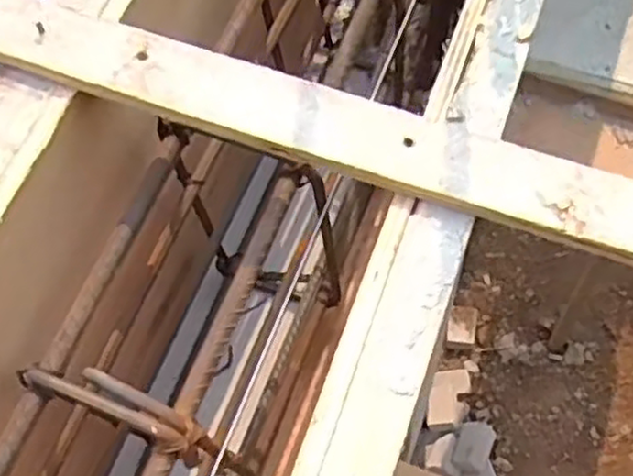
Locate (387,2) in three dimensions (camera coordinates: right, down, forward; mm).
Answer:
(48, -160, 497)

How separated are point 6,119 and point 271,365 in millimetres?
247

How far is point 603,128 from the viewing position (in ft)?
4.777

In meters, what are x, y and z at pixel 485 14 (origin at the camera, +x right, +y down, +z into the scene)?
(0.098, -0.129, 0.420)

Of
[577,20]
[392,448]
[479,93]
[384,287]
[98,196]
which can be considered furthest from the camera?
[577,20]

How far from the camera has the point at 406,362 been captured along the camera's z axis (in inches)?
13.15

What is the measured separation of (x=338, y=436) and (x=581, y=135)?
1.293 metres

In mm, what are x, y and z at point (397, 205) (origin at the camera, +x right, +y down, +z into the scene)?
(41, -16, 369)

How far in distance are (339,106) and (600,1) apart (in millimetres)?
1347

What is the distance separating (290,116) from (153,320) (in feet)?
0.947

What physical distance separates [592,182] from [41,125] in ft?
0.941

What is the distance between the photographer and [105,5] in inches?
16.84

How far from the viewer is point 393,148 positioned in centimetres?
37.0

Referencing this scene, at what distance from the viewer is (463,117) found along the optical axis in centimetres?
38.8

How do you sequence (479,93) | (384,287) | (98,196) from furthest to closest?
(98,196), (479,93), (384,287)

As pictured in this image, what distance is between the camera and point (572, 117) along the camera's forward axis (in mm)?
1468

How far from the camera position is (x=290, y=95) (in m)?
0.383

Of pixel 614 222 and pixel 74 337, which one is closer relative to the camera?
pixel 614 222

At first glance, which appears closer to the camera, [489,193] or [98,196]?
[489,193]

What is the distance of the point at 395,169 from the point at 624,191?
4.46 inches

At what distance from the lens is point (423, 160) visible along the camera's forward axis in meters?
0.366

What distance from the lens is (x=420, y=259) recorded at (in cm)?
35.7
